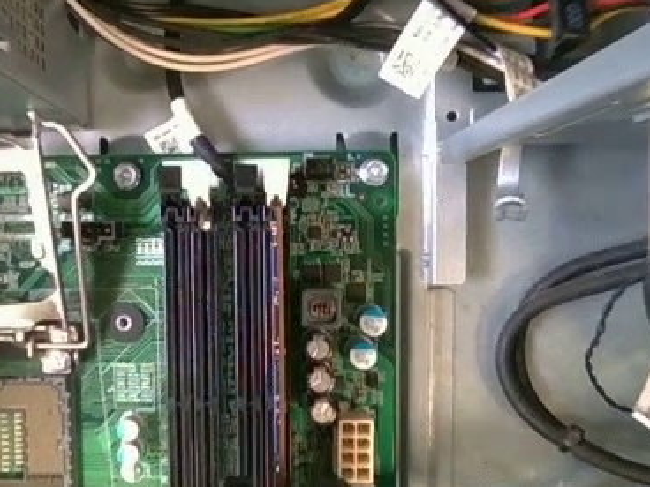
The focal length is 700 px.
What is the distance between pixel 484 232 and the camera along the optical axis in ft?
0.746

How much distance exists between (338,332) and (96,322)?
72 mm

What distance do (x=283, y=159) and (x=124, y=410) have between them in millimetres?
89

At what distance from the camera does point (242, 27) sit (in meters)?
0.203

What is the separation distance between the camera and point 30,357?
0.194 m

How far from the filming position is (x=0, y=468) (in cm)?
19.8

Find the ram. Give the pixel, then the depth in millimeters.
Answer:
(276,383), 198 millimeters

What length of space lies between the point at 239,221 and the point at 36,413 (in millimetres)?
84

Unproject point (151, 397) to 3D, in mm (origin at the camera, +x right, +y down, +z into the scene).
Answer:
(-52, 46, 203)

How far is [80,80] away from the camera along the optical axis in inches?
7.92

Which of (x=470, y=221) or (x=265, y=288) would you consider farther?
(x=470, y=221)

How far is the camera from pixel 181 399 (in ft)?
0.650

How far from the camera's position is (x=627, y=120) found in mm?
175

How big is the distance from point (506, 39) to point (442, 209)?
5.0cm

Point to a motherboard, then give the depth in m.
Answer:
[115,383], 0.202 m

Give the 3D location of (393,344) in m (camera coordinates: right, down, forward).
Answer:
(0.020, 0.030, 0.209)

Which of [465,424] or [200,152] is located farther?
[465,424]

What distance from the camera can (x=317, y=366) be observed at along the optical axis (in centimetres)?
19.9
